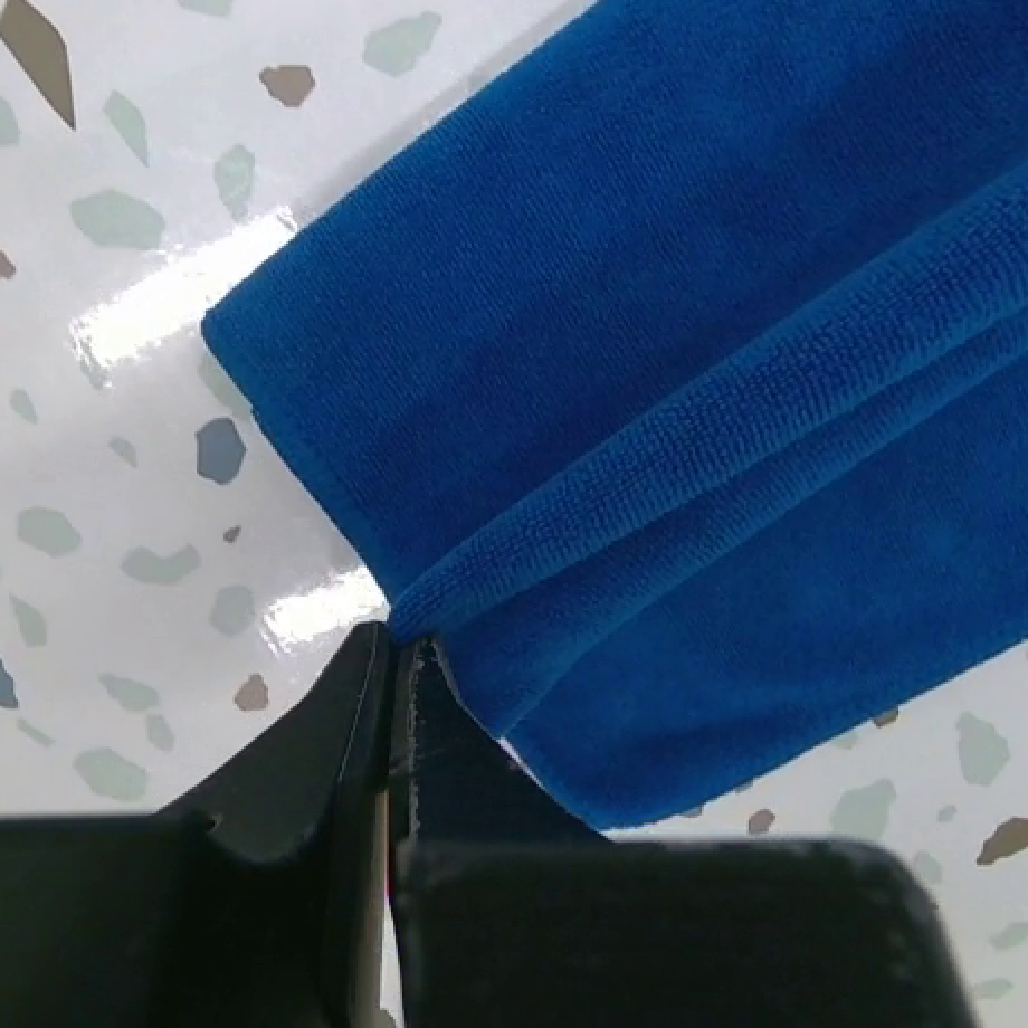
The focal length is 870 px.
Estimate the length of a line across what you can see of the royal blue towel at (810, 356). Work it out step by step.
True size ≈ 17.1 cm
Opposite edges: (586, 15), (1000, 646)
Size in the image = √((1000 − 586)² + (646 − 15)²) = 755 px
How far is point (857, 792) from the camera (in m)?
0.226
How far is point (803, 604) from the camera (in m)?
0.202
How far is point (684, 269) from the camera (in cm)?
18.2
